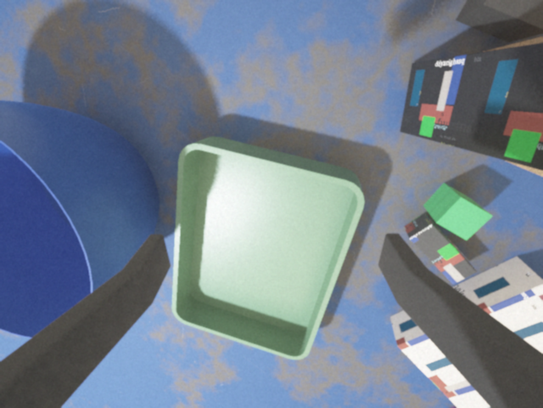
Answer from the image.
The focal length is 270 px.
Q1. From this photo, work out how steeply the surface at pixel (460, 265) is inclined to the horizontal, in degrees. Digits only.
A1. 0

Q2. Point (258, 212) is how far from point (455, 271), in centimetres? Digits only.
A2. 22

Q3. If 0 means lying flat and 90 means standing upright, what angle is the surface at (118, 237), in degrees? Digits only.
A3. 88

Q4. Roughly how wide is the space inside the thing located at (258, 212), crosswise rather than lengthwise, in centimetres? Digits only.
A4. 18

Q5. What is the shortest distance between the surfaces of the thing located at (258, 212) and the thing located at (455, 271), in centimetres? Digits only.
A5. 6

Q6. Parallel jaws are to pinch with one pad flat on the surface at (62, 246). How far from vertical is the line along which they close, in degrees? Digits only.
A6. 71

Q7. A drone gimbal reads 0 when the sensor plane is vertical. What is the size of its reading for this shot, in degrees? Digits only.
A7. 64

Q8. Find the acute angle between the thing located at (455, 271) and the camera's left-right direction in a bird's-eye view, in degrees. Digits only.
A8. 43

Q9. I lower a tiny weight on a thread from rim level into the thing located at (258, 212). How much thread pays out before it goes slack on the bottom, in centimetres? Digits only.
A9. 4

